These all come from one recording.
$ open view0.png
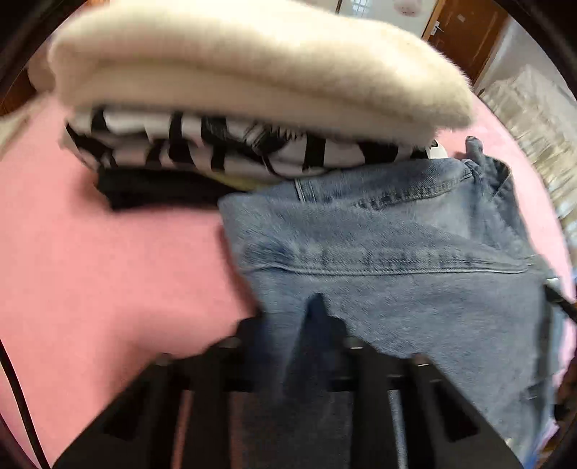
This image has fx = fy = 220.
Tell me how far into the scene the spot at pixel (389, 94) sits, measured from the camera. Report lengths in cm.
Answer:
About 8cm.
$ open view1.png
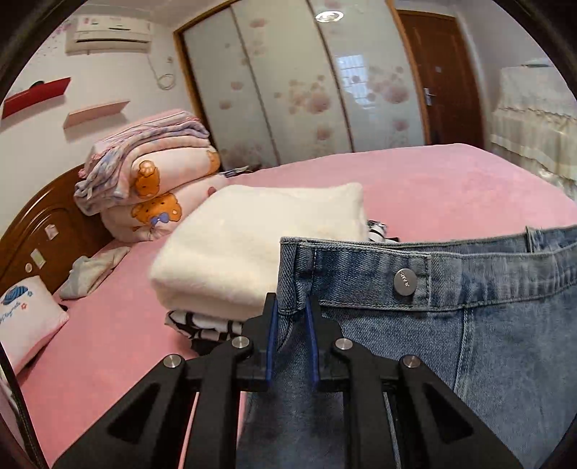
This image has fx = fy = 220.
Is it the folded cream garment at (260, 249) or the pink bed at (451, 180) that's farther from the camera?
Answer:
The pink bed is deeper.
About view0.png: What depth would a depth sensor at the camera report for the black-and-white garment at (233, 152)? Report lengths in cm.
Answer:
The depth is 12cm.
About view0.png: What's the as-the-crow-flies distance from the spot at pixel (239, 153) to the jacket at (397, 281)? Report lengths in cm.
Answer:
Estimated: 13cm.
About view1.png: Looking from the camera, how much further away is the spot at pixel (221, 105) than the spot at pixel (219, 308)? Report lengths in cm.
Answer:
156cm, approximately.
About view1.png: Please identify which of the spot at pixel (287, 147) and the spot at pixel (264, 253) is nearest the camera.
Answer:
The spot at pixel (264, 253) is closer.
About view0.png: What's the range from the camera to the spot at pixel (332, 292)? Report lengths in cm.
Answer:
Around 12cm.
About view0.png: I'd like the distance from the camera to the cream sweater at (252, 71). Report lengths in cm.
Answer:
Looks like 8cm.
